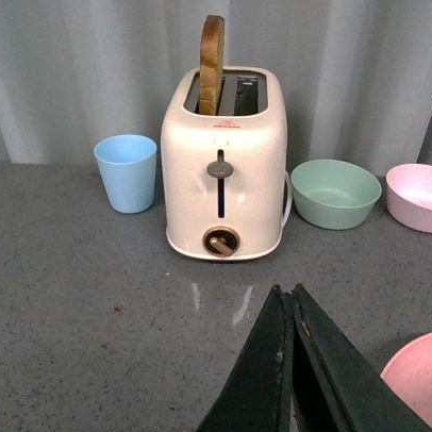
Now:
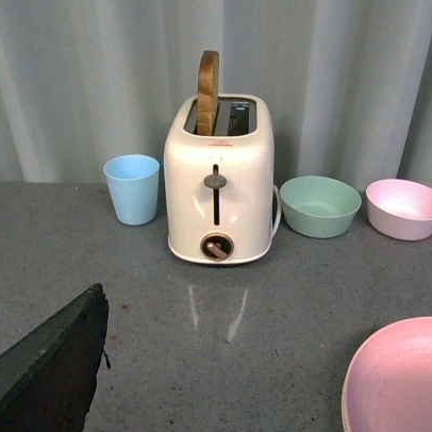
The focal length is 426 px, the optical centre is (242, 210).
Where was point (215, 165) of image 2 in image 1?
[220, 150]
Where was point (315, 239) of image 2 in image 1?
[329, 231]
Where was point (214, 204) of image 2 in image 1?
[218, 195]
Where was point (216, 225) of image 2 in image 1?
[220, 217]
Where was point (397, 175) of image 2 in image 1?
[418, 157]
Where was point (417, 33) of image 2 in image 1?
out of view
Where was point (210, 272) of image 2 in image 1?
[213, 269]
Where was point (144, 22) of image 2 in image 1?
out of view
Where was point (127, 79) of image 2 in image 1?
[120, 49]
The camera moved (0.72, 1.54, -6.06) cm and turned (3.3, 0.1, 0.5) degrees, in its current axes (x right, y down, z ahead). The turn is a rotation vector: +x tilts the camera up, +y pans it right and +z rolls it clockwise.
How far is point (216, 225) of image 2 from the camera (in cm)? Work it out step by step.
Match in image 1: (220, 217)
Lens distortion: small
Corrected for the turn = (220, 217) rotated by (-3.3, -0.1, -0.5) degrees = (219, 242)
Disparity in y = 242 - 225 = 17 px
Pixels from centre = 242 - 210 = 32 px
Depth = (focal length * move down - pixels from centre * move ahead) / disparity = (426 * 1.54 - 32 * (-6.06)) / 17 = (656.04 - (-193.92)) / 17 = 849.96 / 17 = 50.0 cm
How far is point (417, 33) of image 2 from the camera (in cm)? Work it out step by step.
Match in image 1: out of view, so can't triangulate
Depth ≈ 57.7 cm
